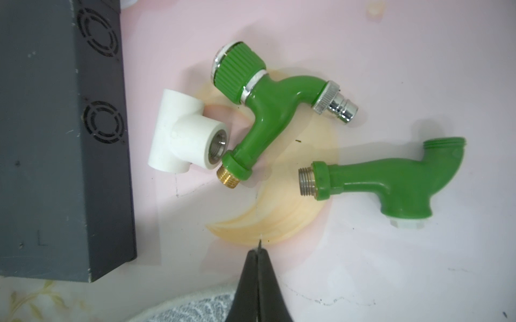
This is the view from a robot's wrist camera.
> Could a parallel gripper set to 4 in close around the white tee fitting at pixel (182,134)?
yes
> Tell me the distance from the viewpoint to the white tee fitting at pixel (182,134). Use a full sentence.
The distance between the lens and the white tee fitting at pixel (182,134) is 136 mm.
